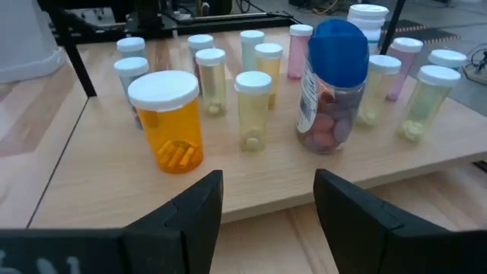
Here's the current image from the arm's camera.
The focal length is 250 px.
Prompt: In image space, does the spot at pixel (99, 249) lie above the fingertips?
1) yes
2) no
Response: 2)

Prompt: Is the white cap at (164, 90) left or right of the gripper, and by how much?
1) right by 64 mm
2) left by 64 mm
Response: 2)

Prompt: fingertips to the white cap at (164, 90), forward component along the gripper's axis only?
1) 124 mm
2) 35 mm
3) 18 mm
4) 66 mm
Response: 4)

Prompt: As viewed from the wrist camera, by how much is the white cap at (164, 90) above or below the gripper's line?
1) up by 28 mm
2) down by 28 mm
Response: 1)

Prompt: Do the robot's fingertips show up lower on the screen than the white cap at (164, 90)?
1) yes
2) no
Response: 1)

